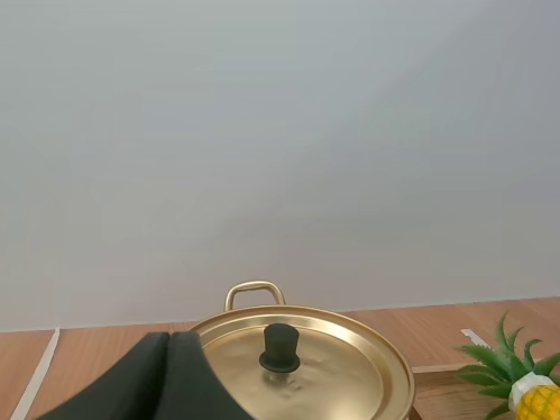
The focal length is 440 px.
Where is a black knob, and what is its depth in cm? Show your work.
Pixel: (280, 358)
Endpoints: (280, 323), (280, 372)
Size in pixels = 372 − 323 = 49 px
True size ≈ 3.2 cm
Depth = focal length × true size ÷ size in pixels = 440 × 3.2 ÷ 49 = 28.7 cm
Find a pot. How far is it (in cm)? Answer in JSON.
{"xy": [312, 373], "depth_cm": 28.7}
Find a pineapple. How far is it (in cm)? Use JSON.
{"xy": [540, 395], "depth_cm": 28.2}
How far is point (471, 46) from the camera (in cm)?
42.7
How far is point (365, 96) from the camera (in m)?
0.436
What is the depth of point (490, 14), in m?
0.417
